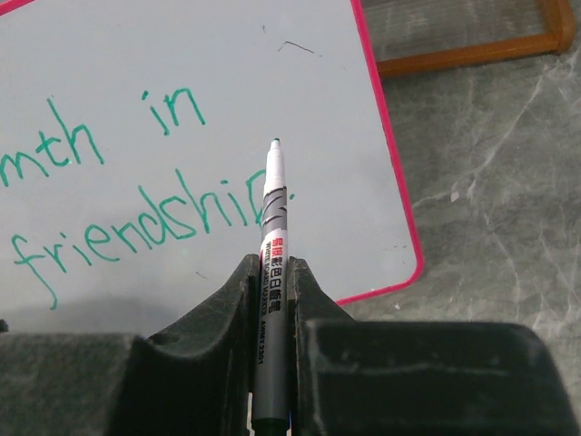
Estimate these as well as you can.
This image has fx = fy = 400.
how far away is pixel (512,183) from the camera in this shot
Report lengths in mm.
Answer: 373 millimetres
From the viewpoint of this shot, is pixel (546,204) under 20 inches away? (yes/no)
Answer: yes
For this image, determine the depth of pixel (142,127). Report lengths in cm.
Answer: 27.9 centimetres
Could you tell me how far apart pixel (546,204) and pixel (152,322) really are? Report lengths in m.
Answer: 0.376 metres
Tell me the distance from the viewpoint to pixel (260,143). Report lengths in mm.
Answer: 283 millimetres
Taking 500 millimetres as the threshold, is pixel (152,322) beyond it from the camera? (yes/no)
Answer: no
